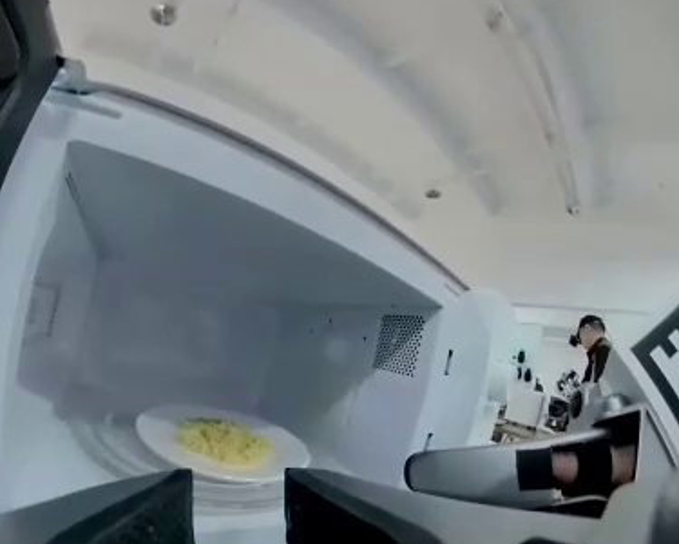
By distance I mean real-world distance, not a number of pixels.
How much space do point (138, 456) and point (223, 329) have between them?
0.249 metres

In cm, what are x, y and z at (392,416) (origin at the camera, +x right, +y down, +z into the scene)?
(5.5, 13.0, 24.1)

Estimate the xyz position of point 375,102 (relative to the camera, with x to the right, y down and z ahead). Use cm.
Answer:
(47.3, -184.0, 302.1)

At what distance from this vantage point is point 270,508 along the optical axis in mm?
140

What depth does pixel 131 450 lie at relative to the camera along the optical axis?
128 mm

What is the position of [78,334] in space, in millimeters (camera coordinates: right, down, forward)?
(-296, 59, 217)

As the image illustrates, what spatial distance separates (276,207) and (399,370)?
0.635 feet

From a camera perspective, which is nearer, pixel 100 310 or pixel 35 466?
pixel 35 466

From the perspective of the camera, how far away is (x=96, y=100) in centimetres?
8.2

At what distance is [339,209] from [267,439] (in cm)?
20.4

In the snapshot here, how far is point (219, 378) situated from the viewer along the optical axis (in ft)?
1.164

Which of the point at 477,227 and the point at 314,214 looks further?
the point at 477,227

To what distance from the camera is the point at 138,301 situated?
0.287 m

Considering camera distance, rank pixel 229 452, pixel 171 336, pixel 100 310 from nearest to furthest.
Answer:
pixel 229 452 → pixel 100 310 → pixel 171 336

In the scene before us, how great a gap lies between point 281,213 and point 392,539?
136 mm

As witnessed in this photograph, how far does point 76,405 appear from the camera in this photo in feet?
0.513

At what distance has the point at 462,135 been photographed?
3268 millimetres

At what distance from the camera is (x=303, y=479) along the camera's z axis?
7.3 centimetres

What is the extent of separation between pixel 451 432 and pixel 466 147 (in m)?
3.878

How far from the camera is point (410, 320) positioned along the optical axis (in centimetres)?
27.1

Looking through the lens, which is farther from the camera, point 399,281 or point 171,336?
point 171,336

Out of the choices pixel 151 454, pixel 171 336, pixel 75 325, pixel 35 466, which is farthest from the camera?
pixel 171 336

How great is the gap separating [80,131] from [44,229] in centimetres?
4.5
